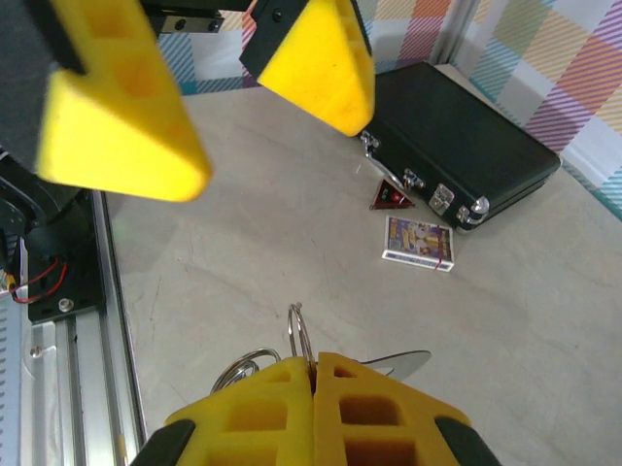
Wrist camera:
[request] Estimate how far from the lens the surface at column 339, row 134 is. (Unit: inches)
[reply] 24.7 inches
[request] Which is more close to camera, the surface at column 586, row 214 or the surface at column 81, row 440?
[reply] The surface at column 81, row 440
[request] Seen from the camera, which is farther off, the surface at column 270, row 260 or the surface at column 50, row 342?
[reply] The surface at column 270, row 260
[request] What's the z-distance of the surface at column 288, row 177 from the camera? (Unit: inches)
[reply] 21.8 inches
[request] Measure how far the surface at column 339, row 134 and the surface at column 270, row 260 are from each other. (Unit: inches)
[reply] 10.7 inches
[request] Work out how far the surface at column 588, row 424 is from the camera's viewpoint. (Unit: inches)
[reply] 15.4 inches
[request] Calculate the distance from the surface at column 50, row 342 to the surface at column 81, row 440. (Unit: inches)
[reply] 4.1 inches
